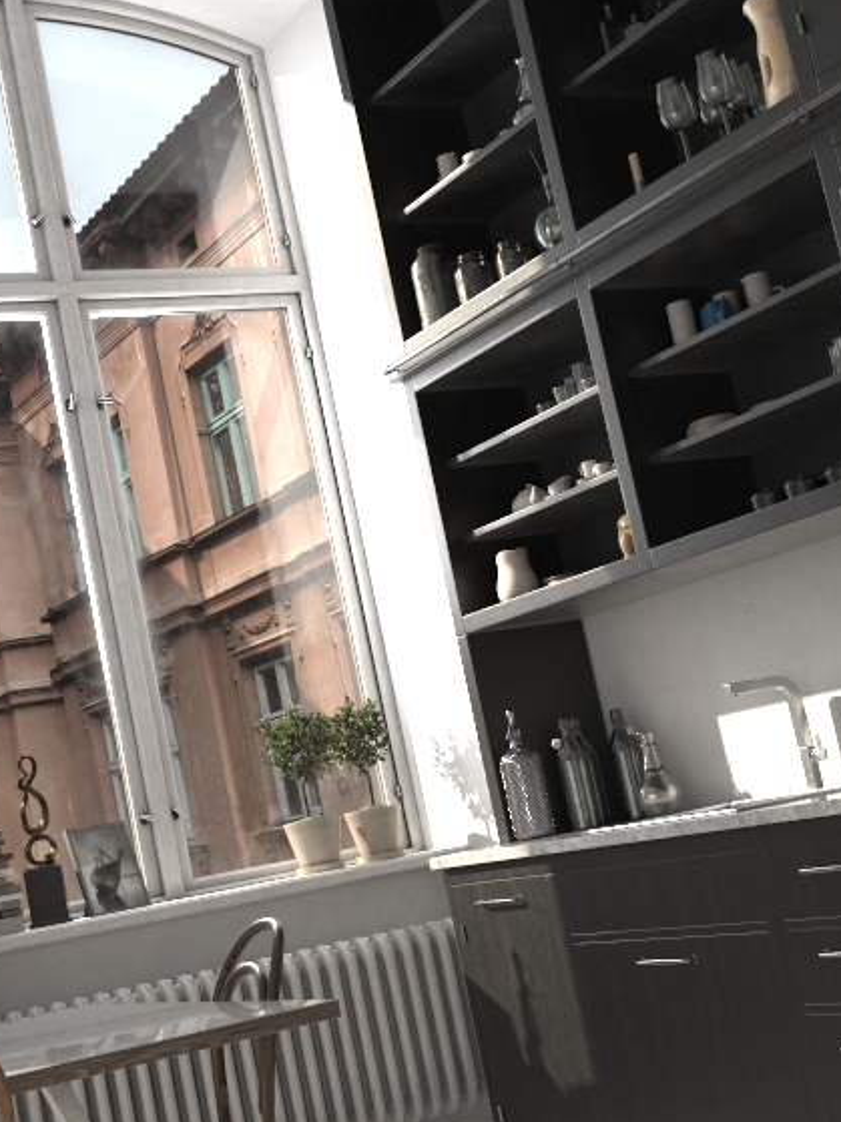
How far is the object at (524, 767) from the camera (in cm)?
480.3
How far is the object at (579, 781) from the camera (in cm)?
479.3
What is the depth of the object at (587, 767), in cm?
490.4
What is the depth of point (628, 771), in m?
4.79
